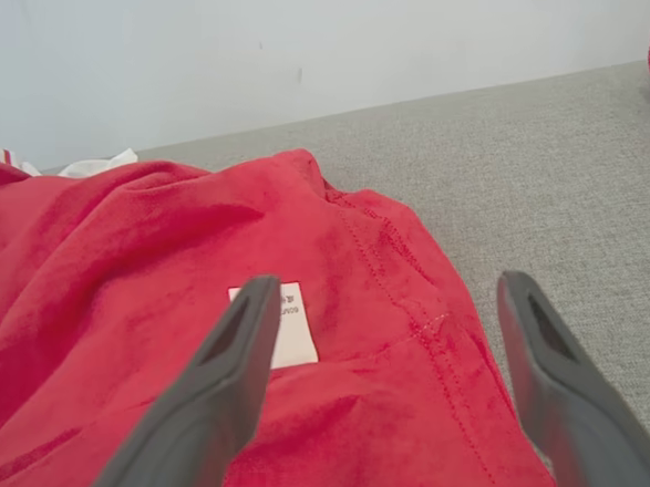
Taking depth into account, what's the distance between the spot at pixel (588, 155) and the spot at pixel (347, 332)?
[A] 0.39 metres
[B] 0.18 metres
B
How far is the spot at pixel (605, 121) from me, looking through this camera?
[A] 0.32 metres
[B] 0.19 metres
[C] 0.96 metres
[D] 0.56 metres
A
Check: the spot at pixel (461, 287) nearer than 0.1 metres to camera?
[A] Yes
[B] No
B
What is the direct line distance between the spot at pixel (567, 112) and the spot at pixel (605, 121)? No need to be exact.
0.03 metres
